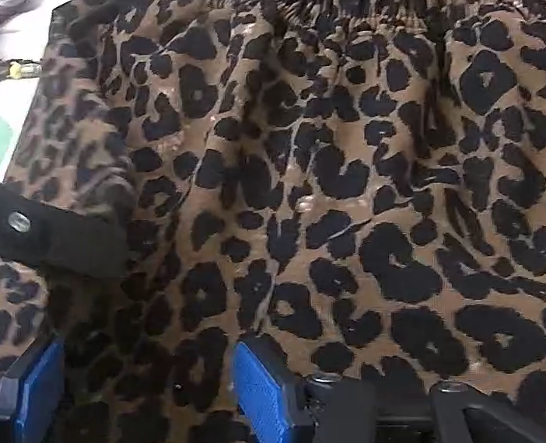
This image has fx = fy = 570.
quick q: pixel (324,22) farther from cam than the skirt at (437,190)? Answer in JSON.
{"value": true}
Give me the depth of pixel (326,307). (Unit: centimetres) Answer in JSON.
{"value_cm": 22.8}
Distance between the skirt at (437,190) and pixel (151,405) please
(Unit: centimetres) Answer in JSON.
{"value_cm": 15.3}
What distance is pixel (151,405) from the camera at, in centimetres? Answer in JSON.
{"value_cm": 23.5}
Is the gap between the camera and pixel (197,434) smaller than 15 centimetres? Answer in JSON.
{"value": false}
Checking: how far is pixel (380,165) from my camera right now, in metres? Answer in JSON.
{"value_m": 0.255}
